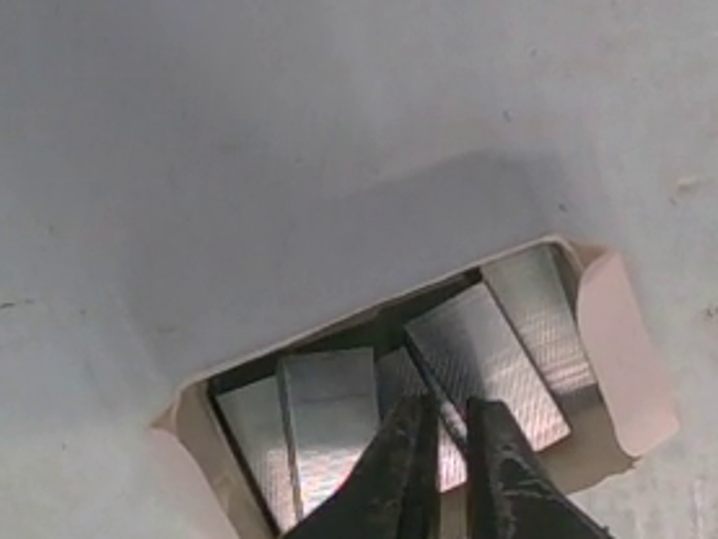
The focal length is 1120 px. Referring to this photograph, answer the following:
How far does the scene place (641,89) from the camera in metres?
0.147

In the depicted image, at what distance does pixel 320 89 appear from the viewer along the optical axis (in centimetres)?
14.7

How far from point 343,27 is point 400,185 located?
0.022 metres

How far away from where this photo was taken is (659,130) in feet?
0.488

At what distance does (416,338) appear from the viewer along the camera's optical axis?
0.490 ft

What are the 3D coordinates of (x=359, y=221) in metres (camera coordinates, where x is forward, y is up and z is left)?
(0.152, 0.006, 0.000)

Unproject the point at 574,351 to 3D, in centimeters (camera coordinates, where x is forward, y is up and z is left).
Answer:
(15.0, -1.1, -3.0)

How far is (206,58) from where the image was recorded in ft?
0.476

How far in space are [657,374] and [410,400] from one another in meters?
0.033

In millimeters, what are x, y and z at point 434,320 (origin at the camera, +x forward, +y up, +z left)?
(149, -7, -10)

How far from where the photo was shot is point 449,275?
154 mm

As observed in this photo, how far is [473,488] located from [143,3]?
0.246ft

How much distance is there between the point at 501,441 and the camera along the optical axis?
122 mm

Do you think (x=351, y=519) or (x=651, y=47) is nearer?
(x=351, y=519)

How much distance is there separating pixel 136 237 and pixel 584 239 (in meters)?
0.060

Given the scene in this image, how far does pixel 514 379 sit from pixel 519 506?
1.97 inches

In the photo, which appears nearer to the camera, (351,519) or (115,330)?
(351,519)

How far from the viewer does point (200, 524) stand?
0.163 metres

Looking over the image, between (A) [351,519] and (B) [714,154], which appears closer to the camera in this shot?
(A) [351,519]

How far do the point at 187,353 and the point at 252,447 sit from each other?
0.052ft

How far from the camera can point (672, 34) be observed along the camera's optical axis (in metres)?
0.145
